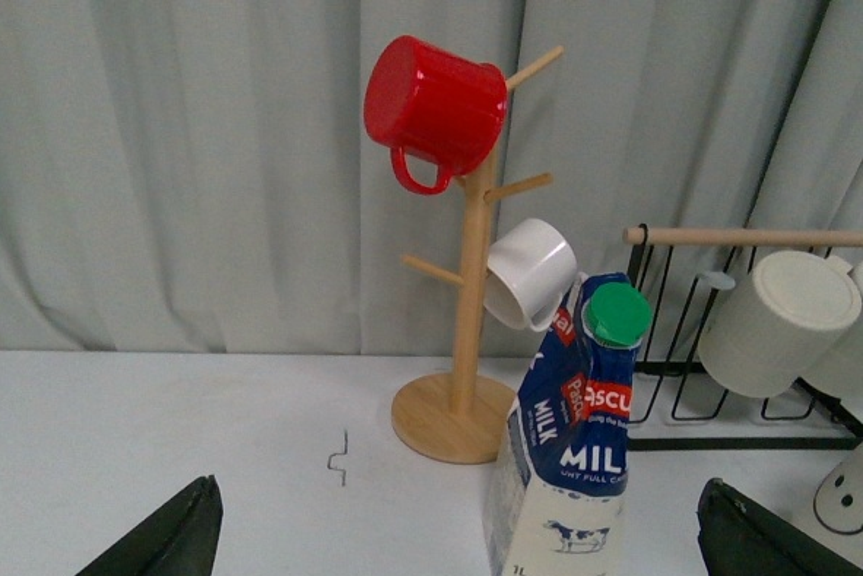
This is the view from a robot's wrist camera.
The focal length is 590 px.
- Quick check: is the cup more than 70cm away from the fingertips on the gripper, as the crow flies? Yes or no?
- No.
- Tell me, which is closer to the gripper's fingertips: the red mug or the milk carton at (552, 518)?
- The milk carton.
